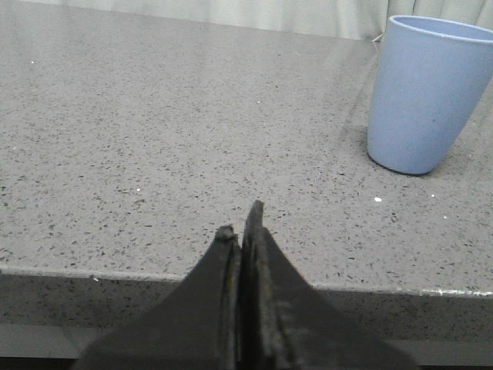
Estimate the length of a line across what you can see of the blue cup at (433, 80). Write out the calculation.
Actual size ≈ 12.0 cm
Opposite edges: (415, 173), (445, 20)
Size in pixels = √((445 - 415)² + (173 - 20)²) = 156 px
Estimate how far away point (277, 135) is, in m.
0.332
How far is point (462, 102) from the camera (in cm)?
25.6
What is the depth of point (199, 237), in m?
0.207
